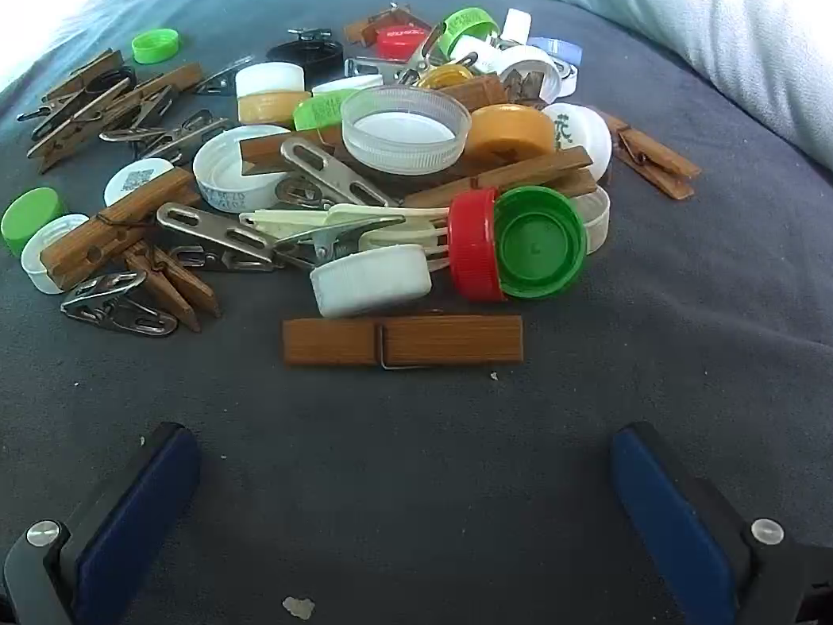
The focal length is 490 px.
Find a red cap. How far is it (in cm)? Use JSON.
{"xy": [473, 245], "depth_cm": 11.9}
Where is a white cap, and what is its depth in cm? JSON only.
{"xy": [370, 281], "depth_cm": 11.5}
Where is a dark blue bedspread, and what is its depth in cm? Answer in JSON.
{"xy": [684, 384], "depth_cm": 11.2}
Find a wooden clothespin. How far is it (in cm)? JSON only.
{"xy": [402, 342], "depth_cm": 11.7}
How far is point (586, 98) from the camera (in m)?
0.21
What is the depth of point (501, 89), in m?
0.16
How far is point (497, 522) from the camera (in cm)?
9.4
